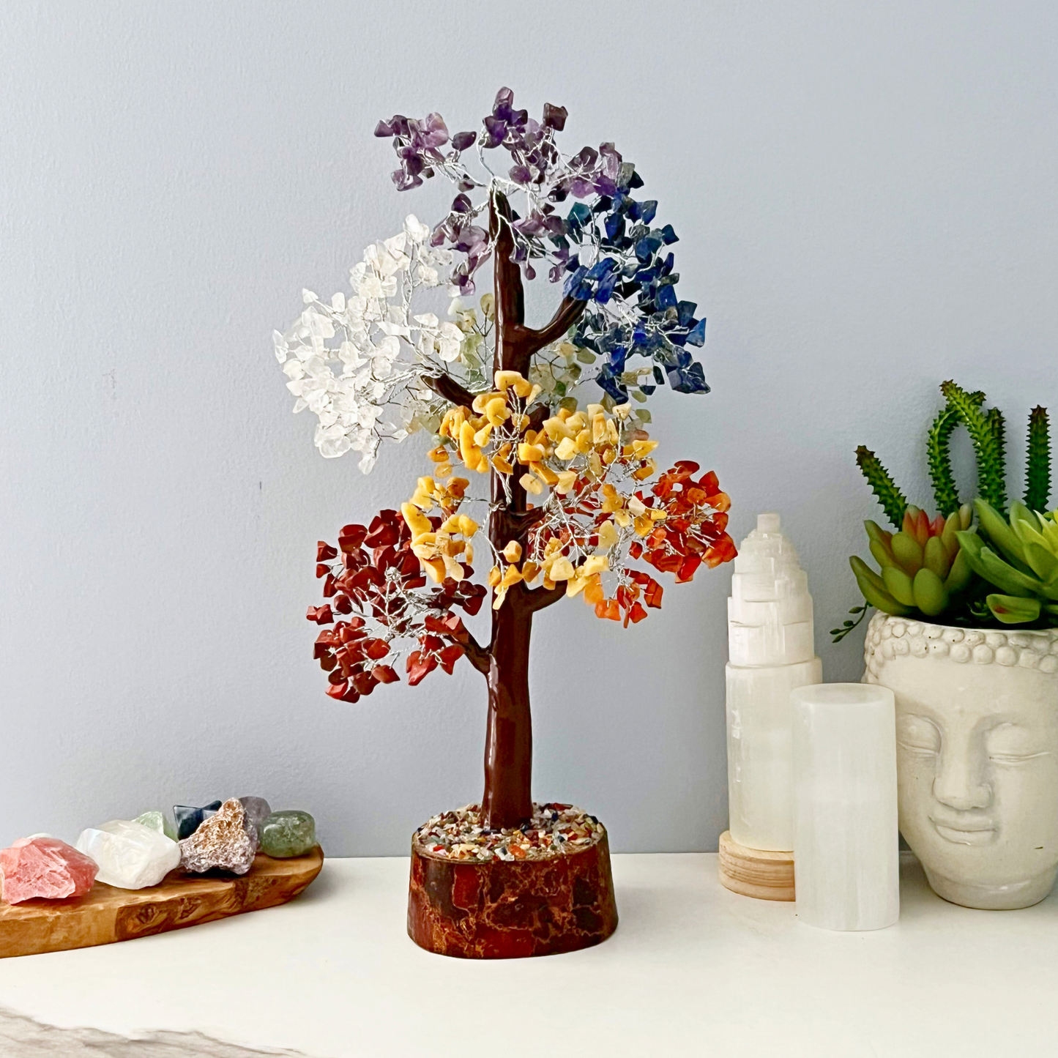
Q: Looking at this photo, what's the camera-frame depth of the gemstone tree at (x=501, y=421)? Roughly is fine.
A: 570 mm
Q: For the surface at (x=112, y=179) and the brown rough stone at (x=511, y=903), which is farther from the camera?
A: the surface at (x=112, y=179)
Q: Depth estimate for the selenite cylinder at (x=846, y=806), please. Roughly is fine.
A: 611 mm
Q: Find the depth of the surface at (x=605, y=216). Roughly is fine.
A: 594 mm
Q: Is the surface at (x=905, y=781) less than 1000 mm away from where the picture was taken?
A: yes
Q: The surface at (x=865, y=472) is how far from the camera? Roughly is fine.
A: 671 mm
